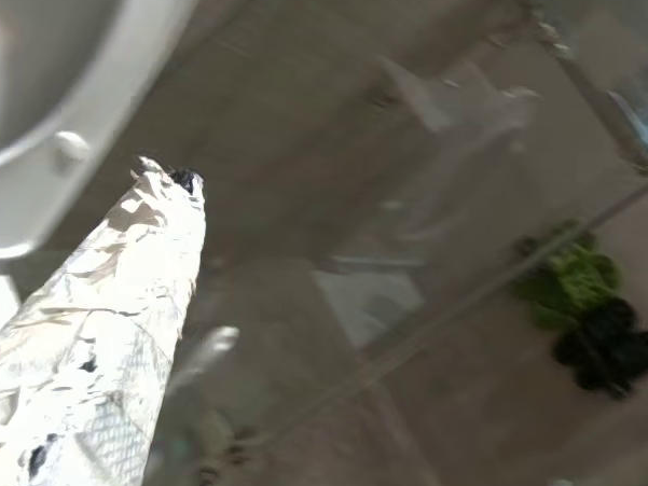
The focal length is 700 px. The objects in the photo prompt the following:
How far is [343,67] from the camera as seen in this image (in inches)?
50.26

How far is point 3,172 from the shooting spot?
0.611 m

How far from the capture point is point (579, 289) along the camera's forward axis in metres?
1.683

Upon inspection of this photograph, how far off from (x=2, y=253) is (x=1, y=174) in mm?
109

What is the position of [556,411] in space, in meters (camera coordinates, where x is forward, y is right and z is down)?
(1.701, 0.590, 0.425)

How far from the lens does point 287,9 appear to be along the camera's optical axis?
1075mm

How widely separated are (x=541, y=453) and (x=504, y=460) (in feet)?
0.350

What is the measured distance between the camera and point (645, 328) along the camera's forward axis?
62.63 inches

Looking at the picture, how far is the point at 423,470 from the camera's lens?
1889mm

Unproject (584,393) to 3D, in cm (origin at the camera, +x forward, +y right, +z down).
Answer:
(166.5, 65.0, 37.6)

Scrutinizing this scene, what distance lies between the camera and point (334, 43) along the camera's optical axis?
1.205 m

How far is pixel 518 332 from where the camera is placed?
176.7 centimetres

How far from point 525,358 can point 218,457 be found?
101.8 centimetres

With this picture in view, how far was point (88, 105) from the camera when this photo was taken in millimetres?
608

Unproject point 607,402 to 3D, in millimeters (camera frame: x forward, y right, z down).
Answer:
(1633, 695, 392)
